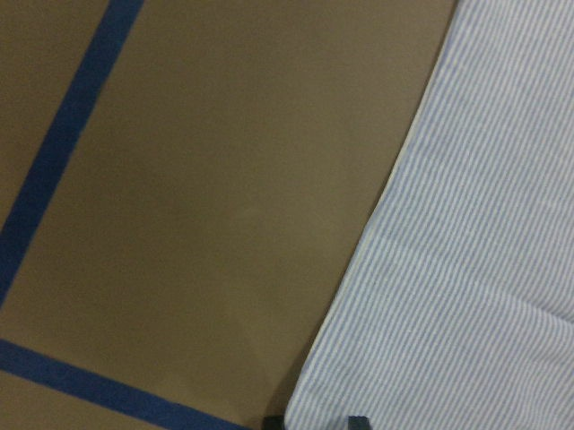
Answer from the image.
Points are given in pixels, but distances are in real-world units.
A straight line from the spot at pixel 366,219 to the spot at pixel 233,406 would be 0.08m long.
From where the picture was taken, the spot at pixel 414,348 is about 0.16m away.
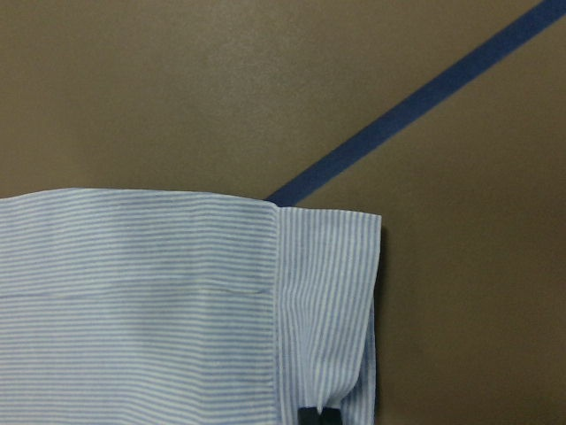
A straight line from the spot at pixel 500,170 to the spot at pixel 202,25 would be 0.15m long.
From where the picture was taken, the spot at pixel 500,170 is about 0.16m away.
